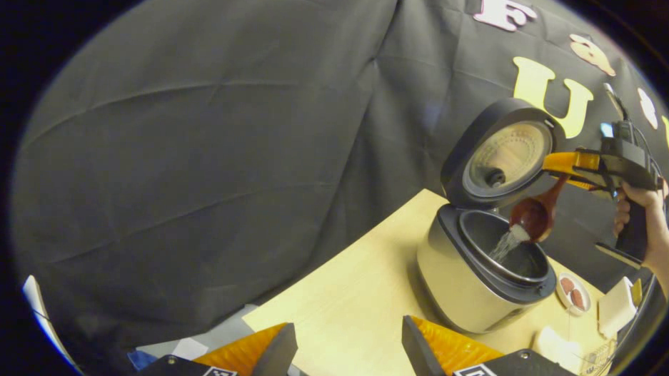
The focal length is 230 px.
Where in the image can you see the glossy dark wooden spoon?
[532, 217]

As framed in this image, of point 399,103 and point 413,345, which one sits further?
point 399,103

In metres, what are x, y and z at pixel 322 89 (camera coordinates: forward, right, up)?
(0.744, -0.048, 0.400)

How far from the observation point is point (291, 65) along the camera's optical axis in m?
0.627

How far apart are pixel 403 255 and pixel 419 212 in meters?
0.269

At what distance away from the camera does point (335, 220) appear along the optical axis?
1135 millimetres

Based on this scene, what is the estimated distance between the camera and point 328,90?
76.0cm

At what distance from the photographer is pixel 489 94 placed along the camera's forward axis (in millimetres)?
662

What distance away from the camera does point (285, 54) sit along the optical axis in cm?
59.2

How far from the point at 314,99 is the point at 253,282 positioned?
0.887 metres

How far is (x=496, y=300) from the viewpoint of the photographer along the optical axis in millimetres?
221

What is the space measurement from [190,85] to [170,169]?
0.267 m

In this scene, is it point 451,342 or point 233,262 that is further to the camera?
point 233,262

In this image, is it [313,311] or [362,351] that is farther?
[313,311]

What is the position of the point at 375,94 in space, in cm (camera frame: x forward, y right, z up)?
(90.2, 16.5, 46.4)

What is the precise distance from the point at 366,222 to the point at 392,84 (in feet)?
2.562

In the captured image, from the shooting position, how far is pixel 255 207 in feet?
2.554

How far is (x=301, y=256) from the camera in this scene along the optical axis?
1038mm

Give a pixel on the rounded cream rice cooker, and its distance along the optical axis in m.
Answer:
(463, 290), 0.274 m
